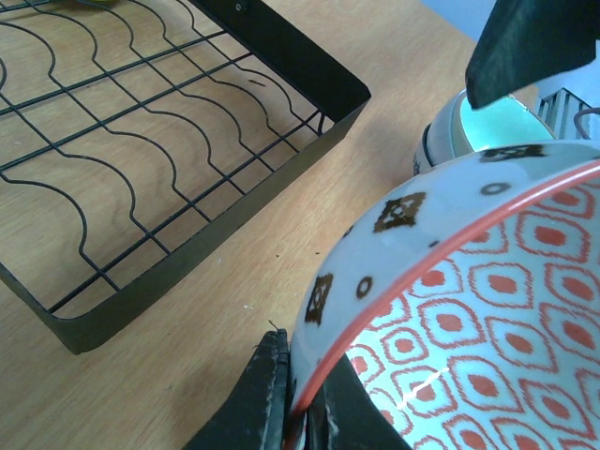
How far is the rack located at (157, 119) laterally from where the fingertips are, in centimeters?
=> 11.9 cm left, roughly.
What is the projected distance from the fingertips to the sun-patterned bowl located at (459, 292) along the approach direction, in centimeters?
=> Around 3.1 cm to go.
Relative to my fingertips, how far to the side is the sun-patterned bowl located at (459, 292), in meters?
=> Maybe 0.054 m right.
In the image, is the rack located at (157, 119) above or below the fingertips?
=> The rack located at (157, 119) appears above the fingertips in the image.
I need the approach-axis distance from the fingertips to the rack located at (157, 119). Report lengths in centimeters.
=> Something like 23.2 cm.
